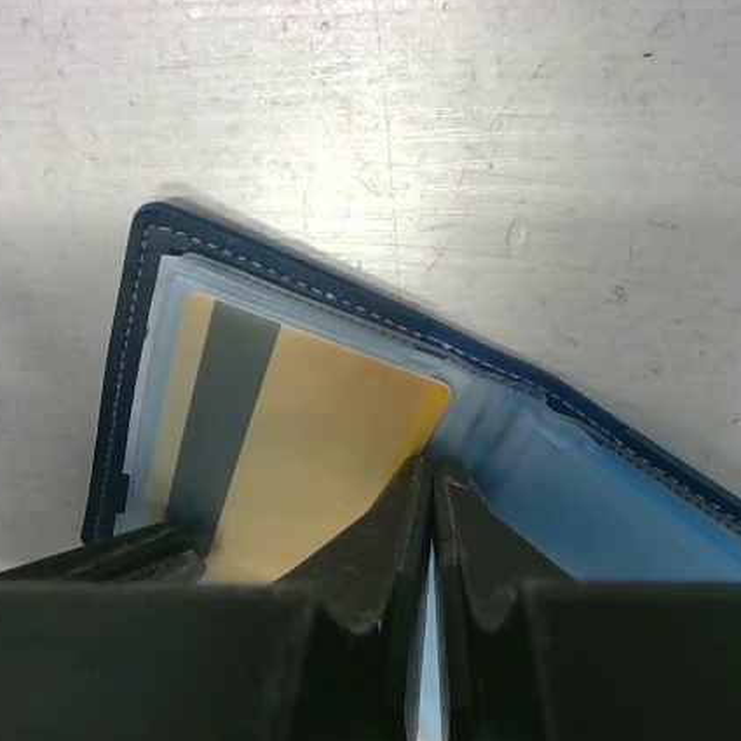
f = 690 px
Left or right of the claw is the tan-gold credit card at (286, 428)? Left
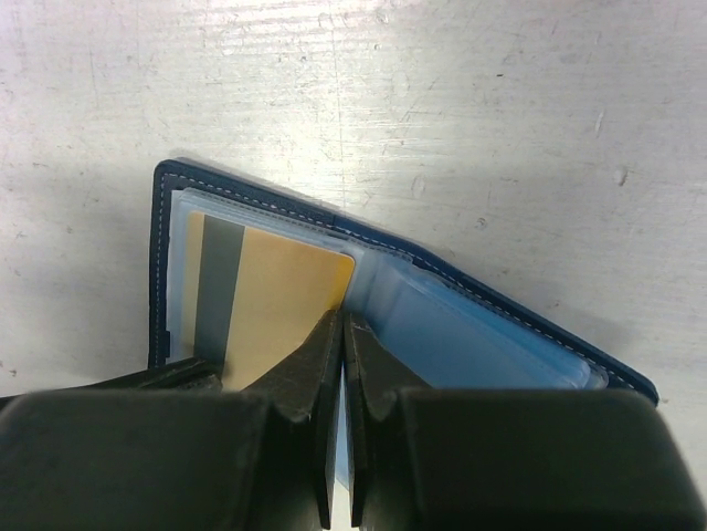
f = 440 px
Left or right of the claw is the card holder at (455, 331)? Right
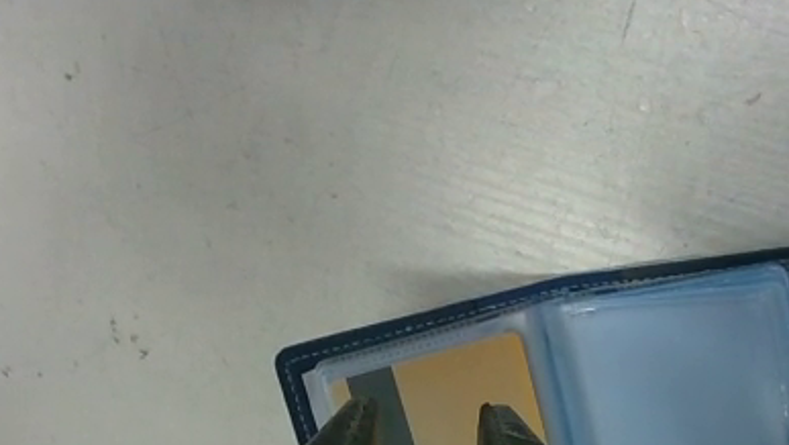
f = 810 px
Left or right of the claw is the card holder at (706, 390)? Right
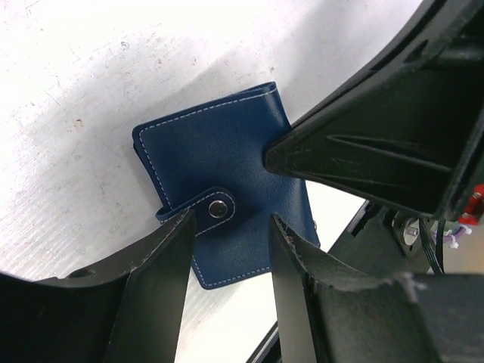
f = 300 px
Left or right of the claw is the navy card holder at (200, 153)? Left
